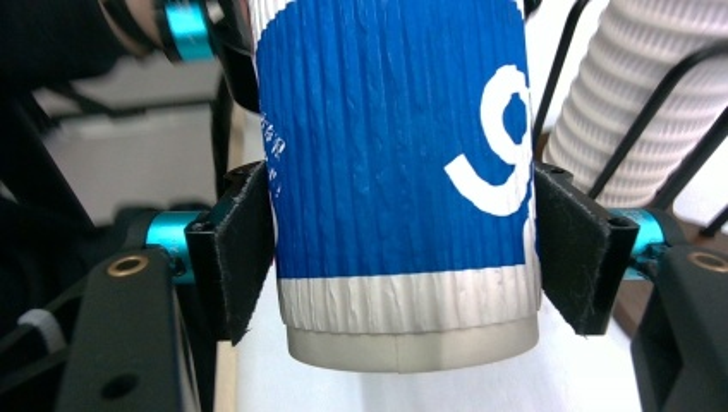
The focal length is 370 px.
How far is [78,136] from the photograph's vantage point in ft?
5.043

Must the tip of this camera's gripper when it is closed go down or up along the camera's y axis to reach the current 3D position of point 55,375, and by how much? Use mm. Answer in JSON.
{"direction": "down", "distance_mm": 18}

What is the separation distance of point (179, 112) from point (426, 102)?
178.0 centimetres

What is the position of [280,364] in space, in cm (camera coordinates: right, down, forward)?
(-4.5, 8.7, 20.4)

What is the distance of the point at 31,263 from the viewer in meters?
0.283

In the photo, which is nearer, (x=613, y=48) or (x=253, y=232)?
(x=253, y=232)

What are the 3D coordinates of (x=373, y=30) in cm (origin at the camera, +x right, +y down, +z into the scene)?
(0.2, -3.3, 7.0)

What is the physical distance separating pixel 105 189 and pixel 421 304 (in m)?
1.563

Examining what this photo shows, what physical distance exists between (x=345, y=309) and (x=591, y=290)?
51 mm

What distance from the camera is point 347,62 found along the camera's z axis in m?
0.072

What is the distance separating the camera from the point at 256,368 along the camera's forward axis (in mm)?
204

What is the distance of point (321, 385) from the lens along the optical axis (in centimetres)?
19.6

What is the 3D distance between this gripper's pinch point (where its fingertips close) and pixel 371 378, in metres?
0.119

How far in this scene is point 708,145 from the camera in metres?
0.157

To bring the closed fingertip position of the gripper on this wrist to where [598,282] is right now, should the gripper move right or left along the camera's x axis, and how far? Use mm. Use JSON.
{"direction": "right", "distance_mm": 39}

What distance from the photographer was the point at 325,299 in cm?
7.9

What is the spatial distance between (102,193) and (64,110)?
56.6 centimetres

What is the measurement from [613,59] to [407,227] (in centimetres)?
19.1

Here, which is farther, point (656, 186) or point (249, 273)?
point (656, 186)

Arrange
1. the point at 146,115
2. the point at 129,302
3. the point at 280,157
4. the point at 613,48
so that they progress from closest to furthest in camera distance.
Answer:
1. the point at 129,302
2. the point at 280,157
3. the point at 613,48
4. the point at 146,115

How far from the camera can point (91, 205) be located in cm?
127.9

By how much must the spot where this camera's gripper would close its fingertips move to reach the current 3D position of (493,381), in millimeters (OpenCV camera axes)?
(59, 83, 80)

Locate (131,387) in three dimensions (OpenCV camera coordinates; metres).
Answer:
(-0.030, 0.024, 0.048)

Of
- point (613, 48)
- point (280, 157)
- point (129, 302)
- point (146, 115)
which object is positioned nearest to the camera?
point (129, 302)

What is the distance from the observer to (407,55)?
70mm

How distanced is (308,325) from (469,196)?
0.044m
